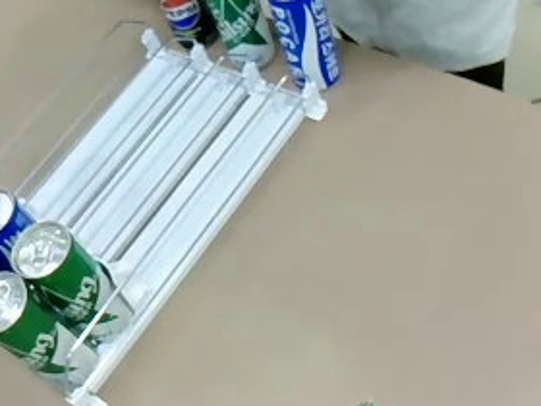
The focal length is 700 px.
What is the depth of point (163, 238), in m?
0.674
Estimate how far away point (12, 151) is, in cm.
82.6
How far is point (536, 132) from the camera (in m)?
0.603
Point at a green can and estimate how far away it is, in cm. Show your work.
Location: (74, 283)
Opposite edges: (48, 305), (93, 259)
Apparent size = √((93 - 48)² + (305 - 259)²) = 64 px
Real size ≈ 5.1 cm
Depth = focal length × real size / apparent size = 700 × 5.1 / 64 = 55.8 cm
